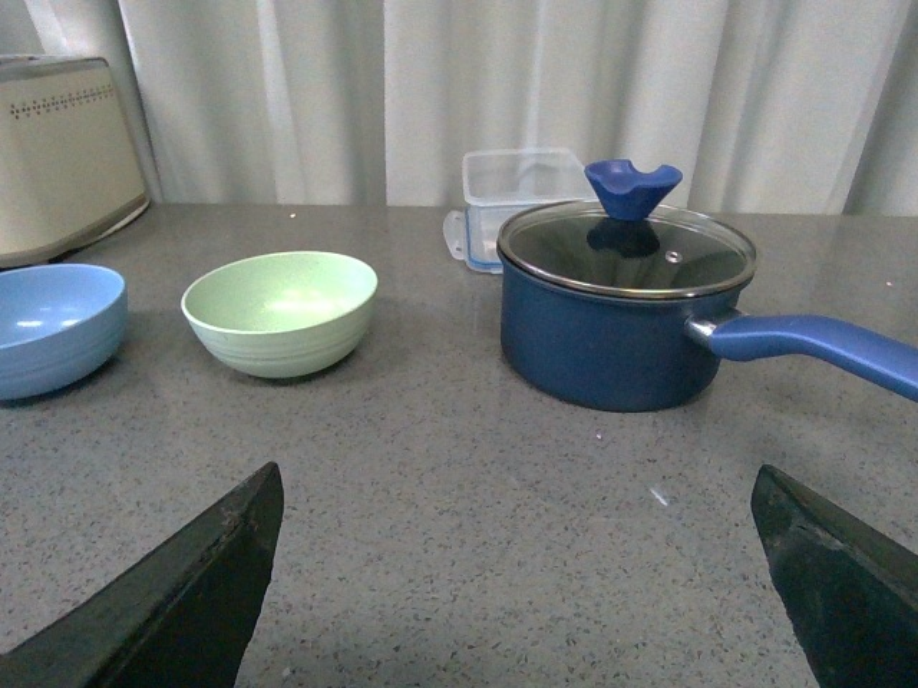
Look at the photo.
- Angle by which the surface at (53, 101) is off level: 87 degrees
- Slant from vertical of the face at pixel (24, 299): 24 degrees
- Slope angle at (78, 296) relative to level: 61 degrees
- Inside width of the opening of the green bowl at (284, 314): 5 in
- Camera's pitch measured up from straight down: 59 degrees
